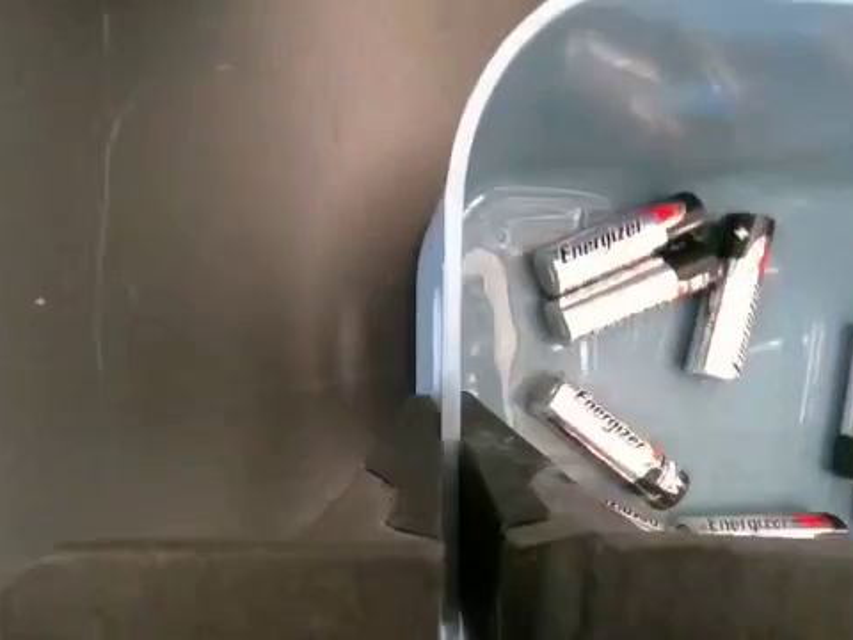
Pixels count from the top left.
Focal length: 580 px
Q1. To hold on to the silvery battery located at (727, 312) for as long as possible while panning, which way should the camera go, right or left?
A1. right

Q2. After a vertical flip (top swapped with bottom), which half of the image would the copper-tipped battery located at (663, 278) be in, right or left?
A2. right

